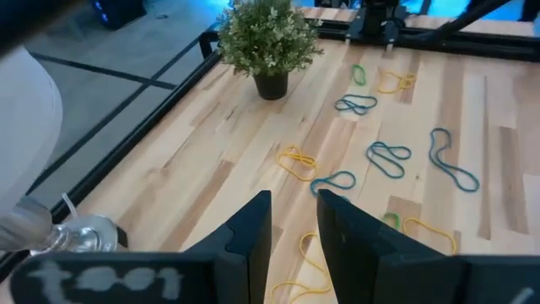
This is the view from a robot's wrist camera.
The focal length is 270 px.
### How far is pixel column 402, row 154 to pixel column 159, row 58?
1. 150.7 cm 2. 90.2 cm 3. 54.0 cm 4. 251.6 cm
4.

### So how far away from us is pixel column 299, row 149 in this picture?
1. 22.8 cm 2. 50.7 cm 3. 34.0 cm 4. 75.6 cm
2.

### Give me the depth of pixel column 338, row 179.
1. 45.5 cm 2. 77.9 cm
1.

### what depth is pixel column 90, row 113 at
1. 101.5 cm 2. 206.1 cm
2.

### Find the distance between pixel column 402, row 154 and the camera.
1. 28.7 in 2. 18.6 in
2.

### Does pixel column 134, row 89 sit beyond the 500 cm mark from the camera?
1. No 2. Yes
1.

